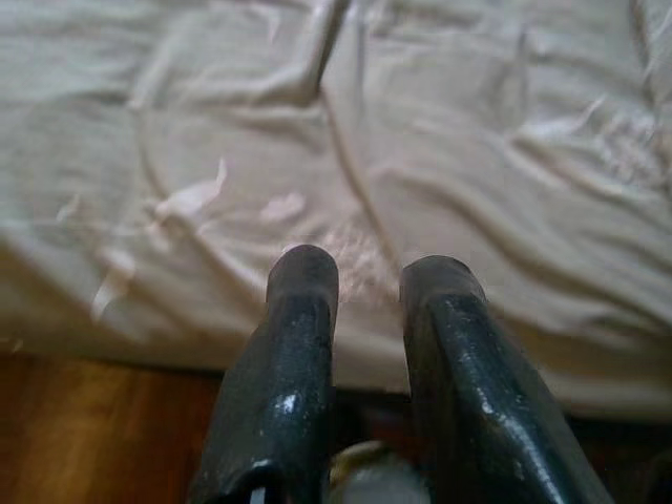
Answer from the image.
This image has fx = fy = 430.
For this image, determine the depth of the surface at (378, 112). Answer in centimetres.
31.0
Check: the surface at (406, 55) nearer than 20cm to camera? Answer yes or no.
no
the depth at the surface at (589, 195) (centimetres)?
29.2
Give an estimate of the distance between the surface at (406, 55) and the surface at (400, 17). Answer in centimetres.
3.7
From the camera, how far is the surface at (400, 17) (centimetres)?
33.5
What's the distance from my viewpoint to the surface at (452, 324) (centimetres)?
6.6
Based on this photo, what's the distance between the surface at (408, 38) and the surface at (235, 67) (centimetres)?
13.6
